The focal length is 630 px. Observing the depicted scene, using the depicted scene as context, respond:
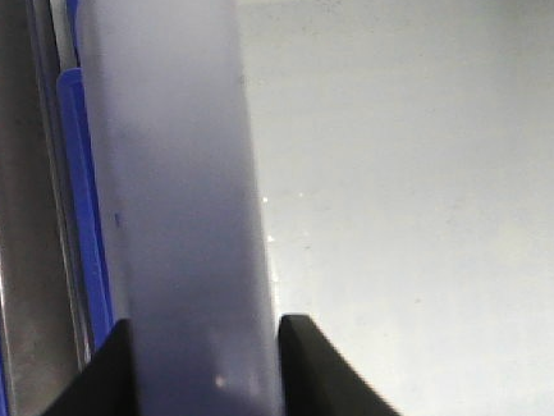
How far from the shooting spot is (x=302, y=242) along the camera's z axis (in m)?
0.292

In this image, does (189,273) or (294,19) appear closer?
(189,273)

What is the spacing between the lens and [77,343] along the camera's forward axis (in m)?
0.287

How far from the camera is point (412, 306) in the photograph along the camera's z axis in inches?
12.08

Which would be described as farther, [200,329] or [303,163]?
[303,163]

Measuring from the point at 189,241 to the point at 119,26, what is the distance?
0.030 metres

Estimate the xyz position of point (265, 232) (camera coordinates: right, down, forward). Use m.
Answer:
(-0.005, 0.011, 0.291)

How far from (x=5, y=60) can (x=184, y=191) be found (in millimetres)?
252

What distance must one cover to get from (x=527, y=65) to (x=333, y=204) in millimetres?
122

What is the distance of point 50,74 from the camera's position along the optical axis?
1.008ft

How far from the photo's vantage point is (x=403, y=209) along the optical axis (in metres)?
0.306

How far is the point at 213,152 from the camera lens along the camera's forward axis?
8.4 cm

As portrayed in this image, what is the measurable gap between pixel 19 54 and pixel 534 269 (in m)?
0.273

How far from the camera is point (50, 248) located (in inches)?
11.41

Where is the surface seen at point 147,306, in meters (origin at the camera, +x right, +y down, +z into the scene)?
(-0.017, 0.013, 0.083)

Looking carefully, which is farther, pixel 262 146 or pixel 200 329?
pixel 262 146

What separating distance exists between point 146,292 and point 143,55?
31mm

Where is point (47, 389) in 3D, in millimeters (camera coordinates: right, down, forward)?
(-104, 83, 281)

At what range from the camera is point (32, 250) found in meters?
0.287

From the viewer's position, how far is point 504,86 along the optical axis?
1.058 ft

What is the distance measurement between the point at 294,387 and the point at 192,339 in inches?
1.03
